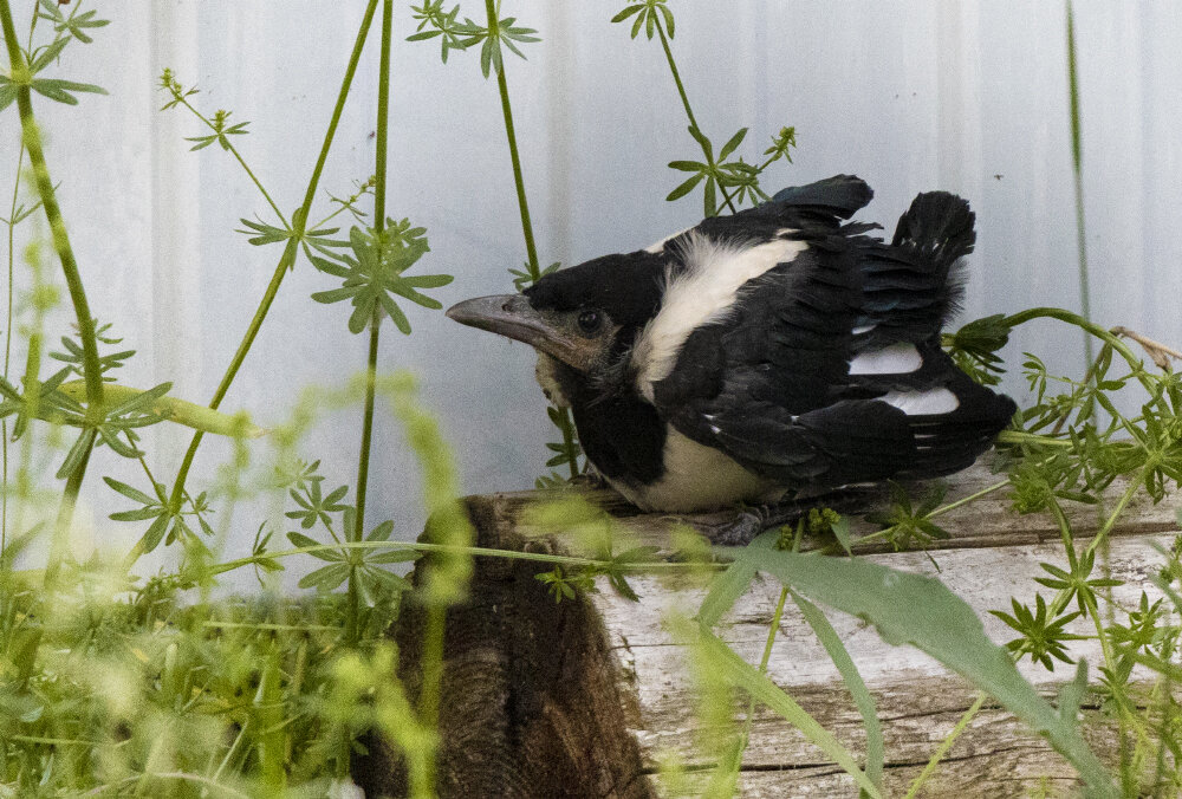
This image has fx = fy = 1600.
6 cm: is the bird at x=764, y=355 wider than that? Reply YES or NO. YES
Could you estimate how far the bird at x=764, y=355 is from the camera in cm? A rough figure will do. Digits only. 51
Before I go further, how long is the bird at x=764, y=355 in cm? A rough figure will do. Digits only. 18
